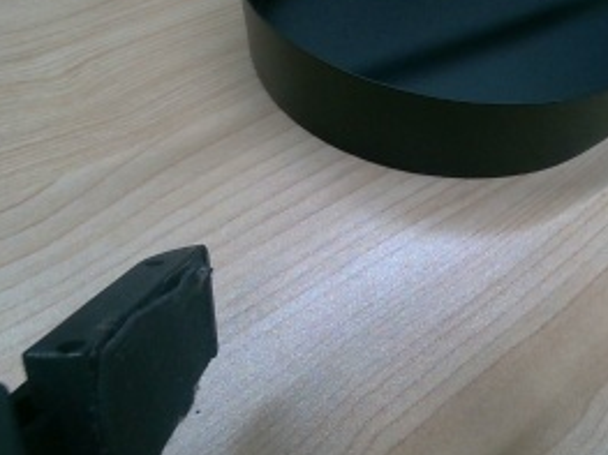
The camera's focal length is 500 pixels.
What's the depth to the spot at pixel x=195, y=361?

I'd estimate 3.6 inches.

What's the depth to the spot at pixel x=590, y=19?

I'd estimate 7.9 inches.

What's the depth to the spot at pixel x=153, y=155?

I'd estimate 6.5 inches.

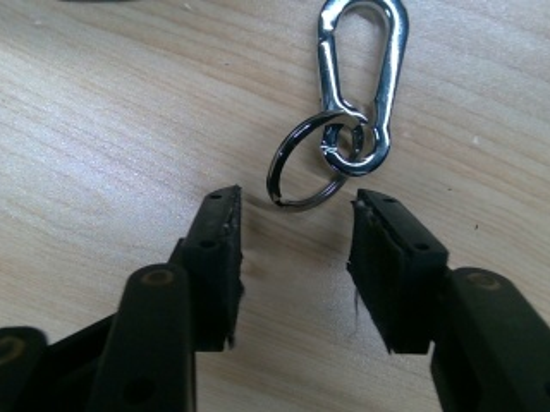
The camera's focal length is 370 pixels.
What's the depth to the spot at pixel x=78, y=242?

I'd estimate 4.5 inches.

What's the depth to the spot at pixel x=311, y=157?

I'd estimate 4.3 inches.

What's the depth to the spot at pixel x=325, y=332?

I'd estimate 4.9 inches.

